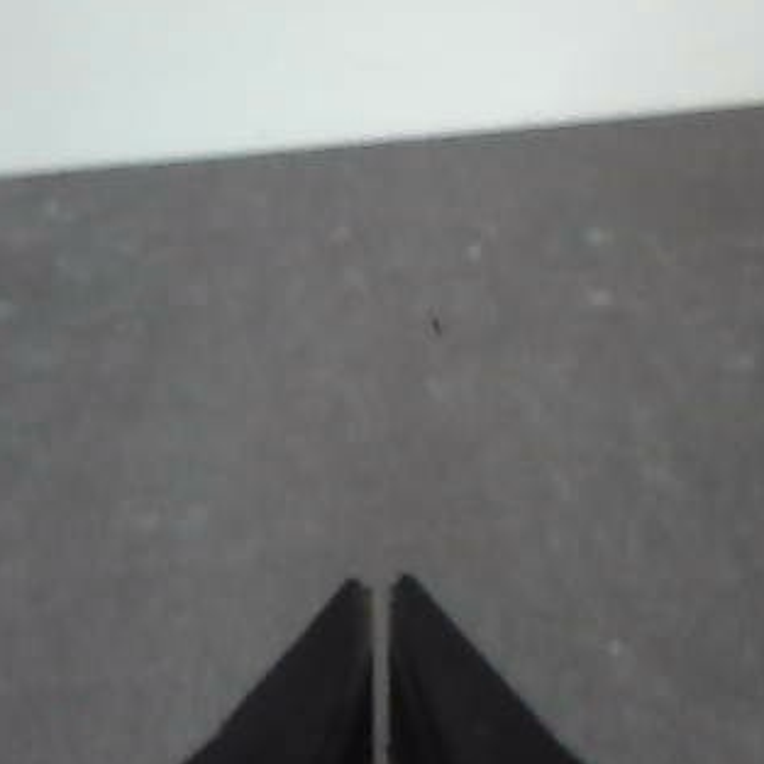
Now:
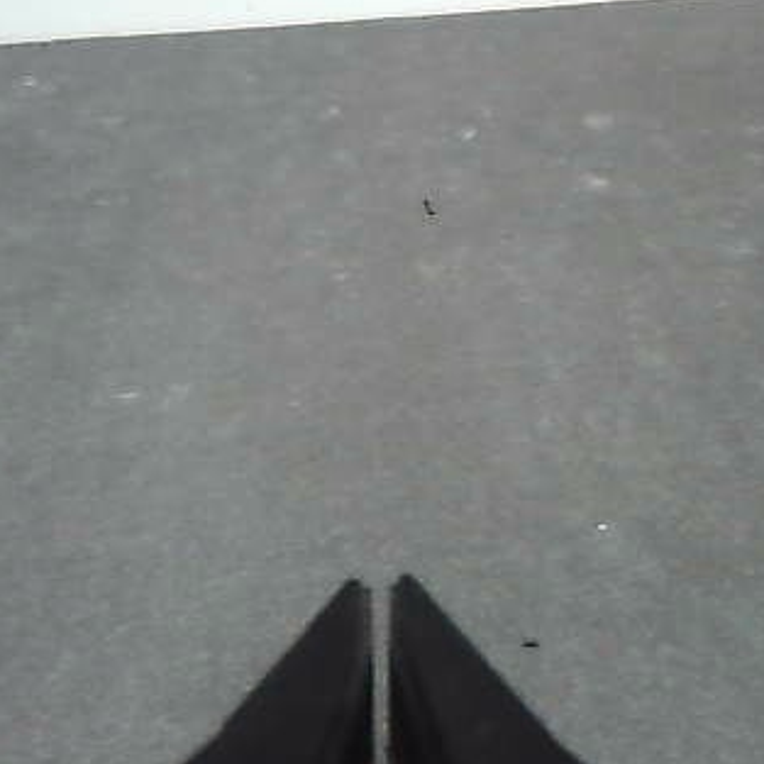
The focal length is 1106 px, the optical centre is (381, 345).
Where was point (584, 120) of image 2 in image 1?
[586, 236]
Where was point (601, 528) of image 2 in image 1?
[614, 649]
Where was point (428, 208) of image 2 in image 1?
[437, 327]
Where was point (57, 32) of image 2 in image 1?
[77, 162]
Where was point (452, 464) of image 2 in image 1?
[465, 586]
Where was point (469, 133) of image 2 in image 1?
[475, 250]
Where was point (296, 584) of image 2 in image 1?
hidden
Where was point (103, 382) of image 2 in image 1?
[122, 507]
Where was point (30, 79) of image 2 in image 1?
[50, 207]
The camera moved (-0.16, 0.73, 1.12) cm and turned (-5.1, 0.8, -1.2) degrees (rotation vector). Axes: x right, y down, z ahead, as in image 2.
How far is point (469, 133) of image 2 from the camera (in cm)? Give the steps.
Same point in image 1: (475, 250)
Lens distortion: small
Without the rotation = (475, 250) rotated by (5.1, -0.8, 1.2) degrees = (463, 152)
Shift in y = 152 - 133 = 19 px
Pixels from centre = 152 - 345 = -193 px
Depth = (focal length × move down - pixels from centre × move ahead) / shift = (1106 × 0.73 - (-193) × 1.12) / 19 = (807.38 - (-216.16)) / 19 = 1023.54 / 19 = 53.9 cm
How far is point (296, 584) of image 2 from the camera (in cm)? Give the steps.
Same point in image 1: hidden, so can't triangulate
Depth ≈ 28.8 cm
